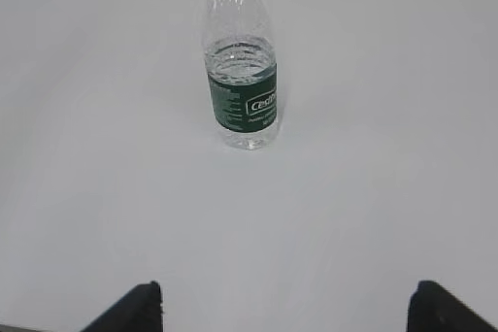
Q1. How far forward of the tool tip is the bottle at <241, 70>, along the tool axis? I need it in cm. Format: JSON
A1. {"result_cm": 30}

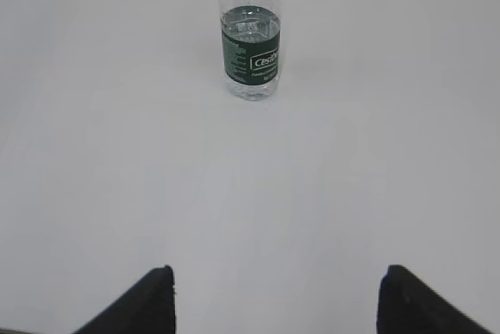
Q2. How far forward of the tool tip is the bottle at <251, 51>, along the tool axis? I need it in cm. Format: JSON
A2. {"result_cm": 33}

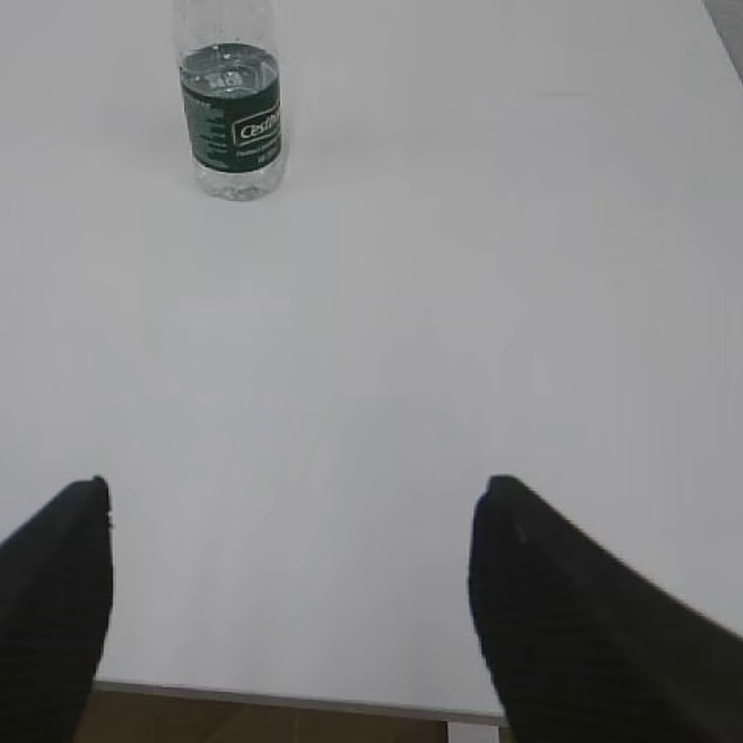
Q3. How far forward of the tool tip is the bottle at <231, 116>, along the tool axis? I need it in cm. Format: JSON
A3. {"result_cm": 36}

